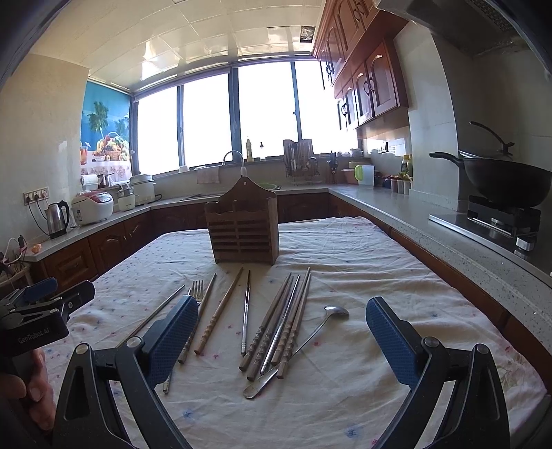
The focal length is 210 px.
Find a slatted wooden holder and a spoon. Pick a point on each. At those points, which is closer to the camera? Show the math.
Slatted wooden holder: pixel (242, 222), depth ≈ 43.3 cm
Spoon: pixel (332, 311), depth ≈ 26.7 cm
Depths: 26.7 < 43.3
Closer: spoon
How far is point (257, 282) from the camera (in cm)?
37.8
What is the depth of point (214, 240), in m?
0.461
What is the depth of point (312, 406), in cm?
14.2
